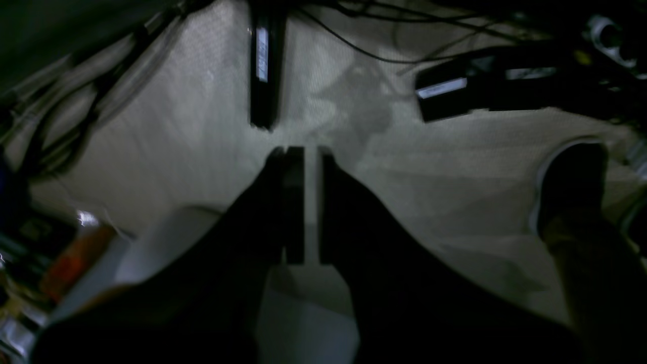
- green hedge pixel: No green hedge in this image.
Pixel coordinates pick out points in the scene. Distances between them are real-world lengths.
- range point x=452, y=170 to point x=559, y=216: 8.7 inches.
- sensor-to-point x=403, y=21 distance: 18.7 inches.
